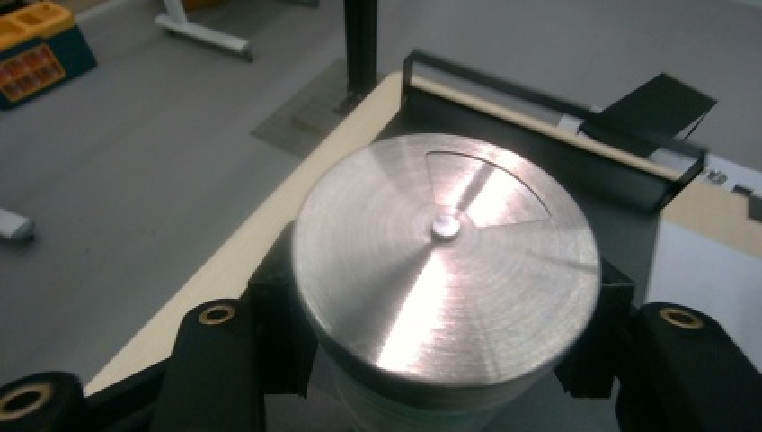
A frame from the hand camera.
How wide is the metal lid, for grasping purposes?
57 millimeters
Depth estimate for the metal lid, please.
70 millimeters
